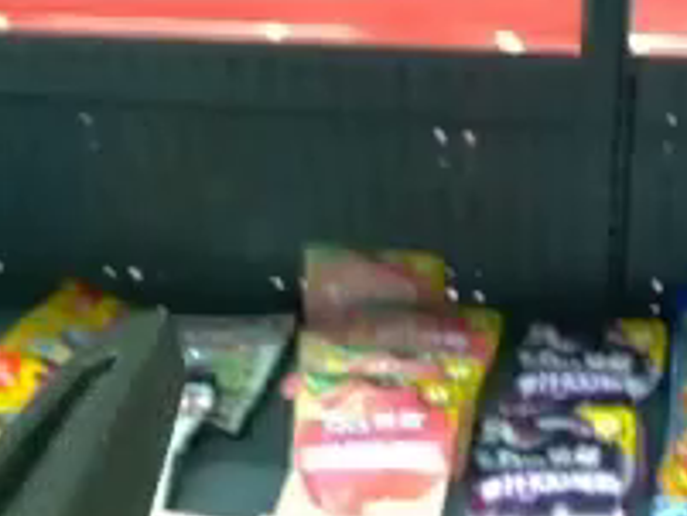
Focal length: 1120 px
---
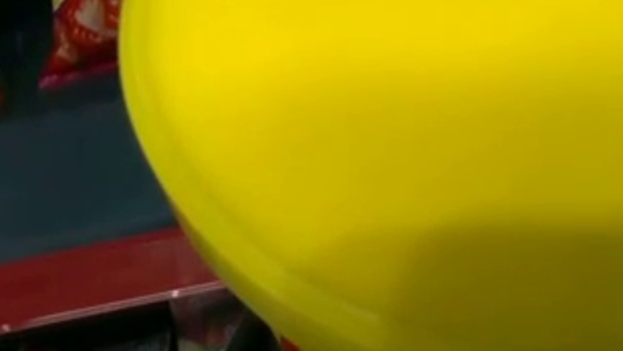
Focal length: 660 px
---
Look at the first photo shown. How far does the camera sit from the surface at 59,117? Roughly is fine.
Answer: 872 mm
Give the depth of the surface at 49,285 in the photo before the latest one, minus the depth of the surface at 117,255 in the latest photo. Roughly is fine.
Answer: 611 mm
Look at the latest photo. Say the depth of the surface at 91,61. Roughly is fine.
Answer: 506 mm
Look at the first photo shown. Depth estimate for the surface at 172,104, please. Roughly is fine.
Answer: 842 mm
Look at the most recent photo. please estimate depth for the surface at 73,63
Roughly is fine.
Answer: 506 mm
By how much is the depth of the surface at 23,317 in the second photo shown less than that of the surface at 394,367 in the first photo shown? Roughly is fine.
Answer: 413 mm
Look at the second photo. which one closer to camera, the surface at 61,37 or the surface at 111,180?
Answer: the surface at 111,180
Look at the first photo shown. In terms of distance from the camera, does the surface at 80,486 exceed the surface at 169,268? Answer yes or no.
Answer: no
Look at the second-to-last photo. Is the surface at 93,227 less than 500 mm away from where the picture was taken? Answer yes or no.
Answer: no
